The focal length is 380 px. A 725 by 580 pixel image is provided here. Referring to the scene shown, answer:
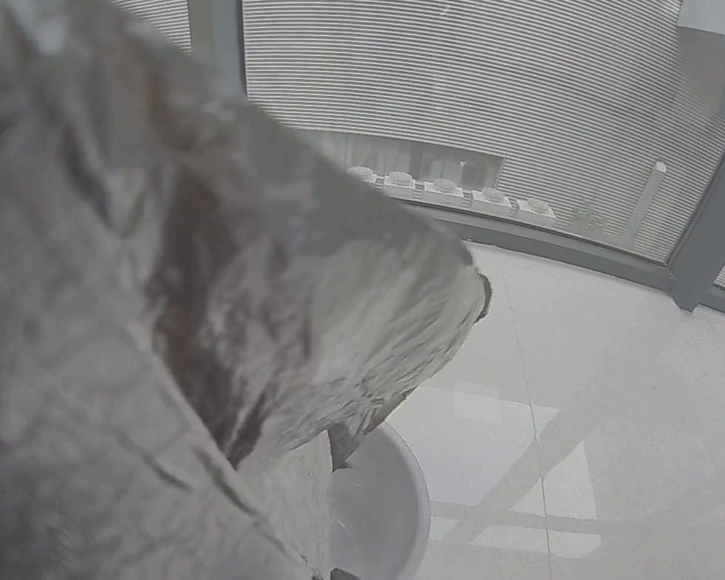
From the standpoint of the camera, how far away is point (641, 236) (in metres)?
1.076

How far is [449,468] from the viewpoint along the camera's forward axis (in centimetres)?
51.3

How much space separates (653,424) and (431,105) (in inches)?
35.50

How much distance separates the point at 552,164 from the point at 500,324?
21.30 inches

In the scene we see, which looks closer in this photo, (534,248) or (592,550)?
(592,550)

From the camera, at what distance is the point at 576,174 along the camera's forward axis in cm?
102.5

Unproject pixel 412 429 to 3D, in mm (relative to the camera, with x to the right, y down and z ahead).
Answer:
(80, 212, 560)

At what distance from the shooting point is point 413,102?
3.252 ft

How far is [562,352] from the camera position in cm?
74.5

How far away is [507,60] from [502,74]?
0.038 meters

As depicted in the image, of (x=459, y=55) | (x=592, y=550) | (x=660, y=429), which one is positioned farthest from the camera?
(x=459, y=55)

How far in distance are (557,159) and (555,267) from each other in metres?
0.301

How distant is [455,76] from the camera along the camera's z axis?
0.954 metres

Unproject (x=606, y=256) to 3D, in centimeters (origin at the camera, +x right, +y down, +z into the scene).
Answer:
(69.4, -12.2, 101.5)

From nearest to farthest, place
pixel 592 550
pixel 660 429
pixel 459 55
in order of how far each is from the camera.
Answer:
pixel 592 550
pixel 660 429
pixel 459 55

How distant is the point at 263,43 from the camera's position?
93.4 centimetres

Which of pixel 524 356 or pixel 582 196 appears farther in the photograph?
pixel 582 196

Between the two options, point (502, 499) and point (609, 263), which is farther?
point (609, 263)

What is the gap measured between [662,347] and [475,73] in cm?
82.0

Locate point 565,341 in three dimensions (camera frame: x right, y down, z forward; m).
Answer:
(0.440, 0.094, 0.774)

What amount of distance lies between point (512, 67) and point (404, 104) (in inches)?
11.75

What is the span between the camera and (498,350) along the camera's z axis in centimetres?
72.4

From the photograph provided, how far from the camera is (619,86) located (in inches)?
35.49
